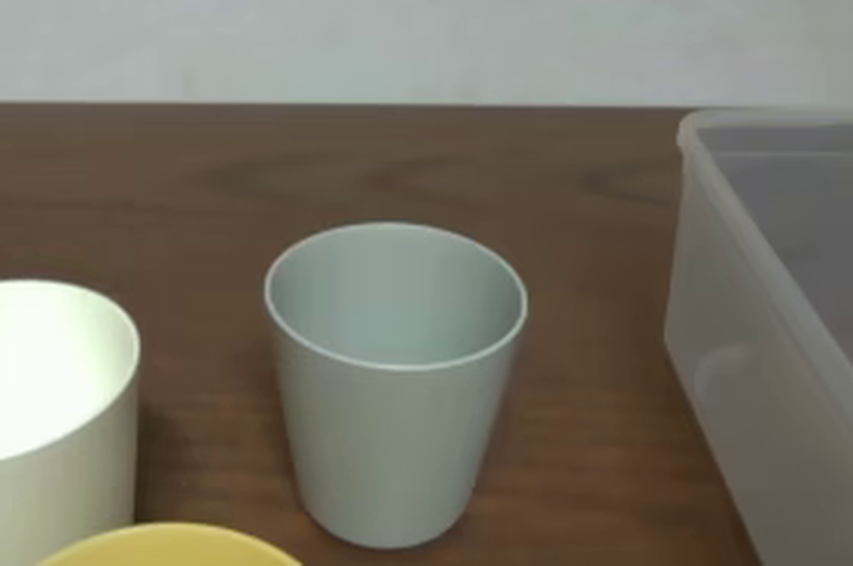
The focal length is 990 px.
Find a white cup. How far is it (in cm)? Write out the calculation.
Location: (394, 299)
Edges: (396, 223), (396, 546)
Size in the image = 546 - 223 = 323 px
True size ≈ 10.2 cm
Depth = focal length · true size / size in the image = 990 · 10.2 / 323 = 31.3 cm
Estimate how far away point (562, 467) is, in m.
0.350
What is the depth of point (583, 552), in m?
0.317
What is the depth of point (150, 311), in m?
0.419
